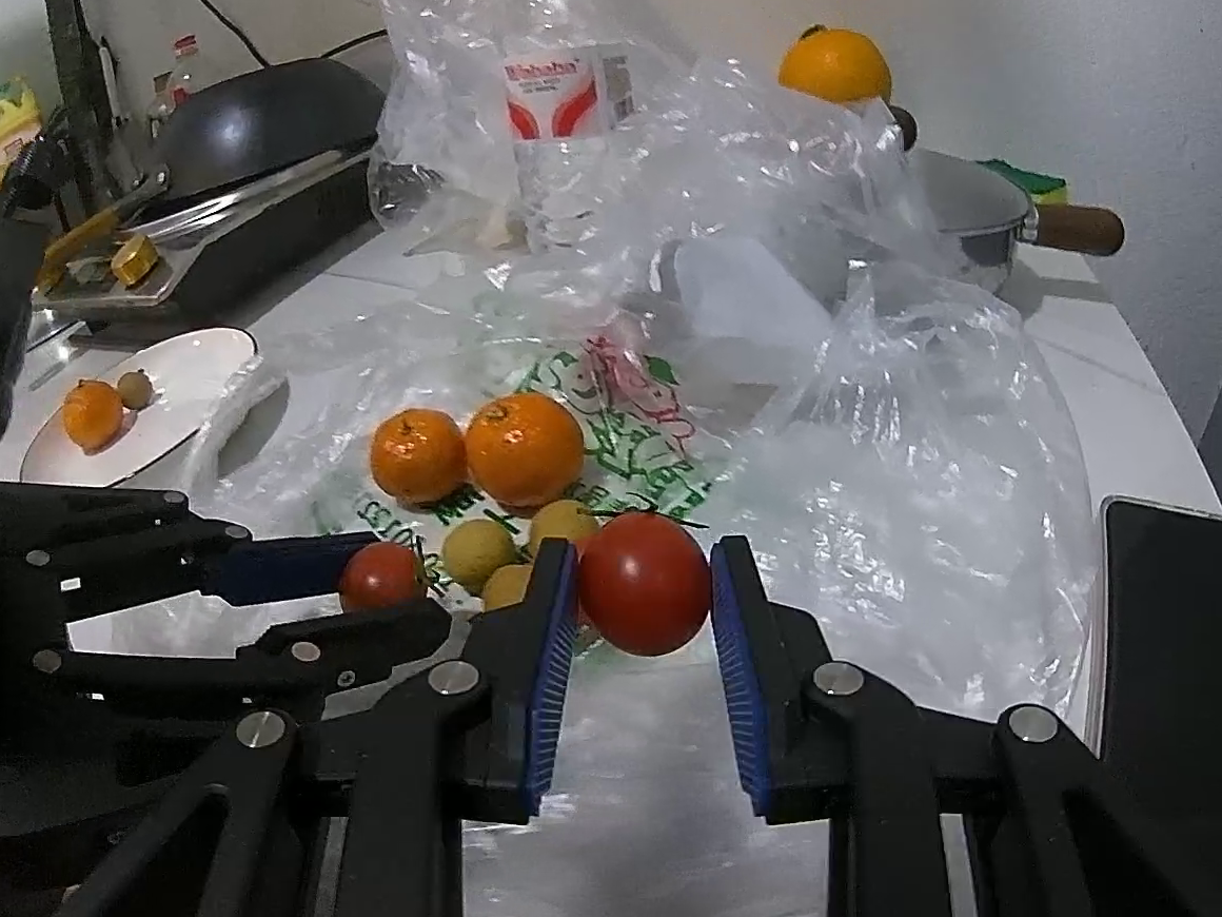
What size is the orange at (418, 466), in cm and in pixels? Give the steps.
Physical span ~ 3.7 cm
Opposite edges: (411, 409), (423, 503)
Apparent span = sqrt((423 - 411)**2 + (503 - 409)**2) = 95 px
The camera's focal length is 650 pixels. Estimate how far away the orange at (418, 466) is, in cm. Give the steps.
Distance = focal length * physical span / apparent span = 650 * 3.7 / 95 = 25.3 cm
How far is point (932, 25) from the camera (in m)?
0.492
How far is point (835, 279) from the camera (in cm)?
23.9
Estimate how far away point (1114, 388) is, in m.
0.265
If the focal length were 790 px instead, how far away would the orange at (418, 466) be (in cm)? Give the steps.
Distance = focal length * physical span / apparent span = 790 * 3.7 / 95 = 30.8 cm
